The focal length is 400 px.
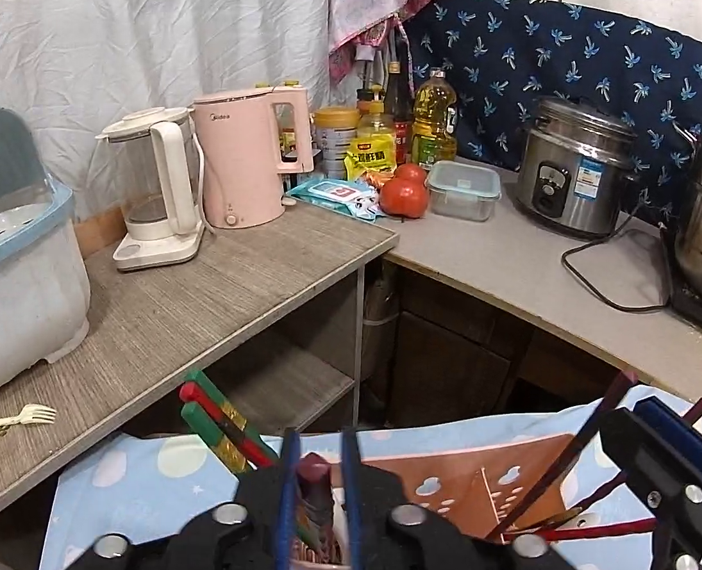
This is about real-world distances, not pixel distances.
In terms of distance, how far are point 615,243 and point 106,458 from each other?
97.3 cm

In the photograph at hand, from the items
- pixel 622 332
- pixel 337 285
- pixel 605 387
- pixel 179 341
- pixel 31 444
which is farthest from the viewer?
pixel 337 285

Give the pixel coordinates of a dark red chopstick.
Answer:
[314, 484]

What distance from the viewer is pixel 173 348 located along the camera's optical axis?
40.5 centimetres

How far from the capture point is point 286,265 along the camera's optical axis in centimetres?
55.3

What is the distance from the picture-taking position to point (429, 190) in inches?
30.09

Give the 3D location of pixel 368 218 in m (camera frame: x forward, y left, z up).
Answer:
(0.702, -0.033, 0.120)

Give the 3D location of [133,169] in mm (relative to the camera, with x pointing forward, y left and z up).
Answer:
(619, 386, 223)

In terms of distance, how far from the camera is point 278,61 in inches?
31.19

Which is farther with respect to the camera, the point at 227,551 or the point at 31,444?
the point at 31,444

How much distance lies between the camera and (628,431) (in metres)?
0.102

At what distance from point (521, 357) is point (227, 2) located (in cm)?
92.0

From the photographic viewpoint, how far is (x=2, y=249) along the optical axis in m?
0.263

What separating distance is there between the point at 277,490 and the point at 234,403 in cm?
74.5

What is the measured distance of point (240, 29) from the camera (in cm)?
69.2

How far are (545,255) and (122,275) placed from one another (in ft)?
2.346

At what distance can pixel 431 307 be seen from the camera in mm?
791

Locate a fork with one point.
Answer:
[13, 420]

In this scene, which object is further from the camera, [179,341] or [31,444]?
[179,341]

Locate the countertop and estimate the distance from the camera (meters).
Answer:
(167, 317), 0.453 meters
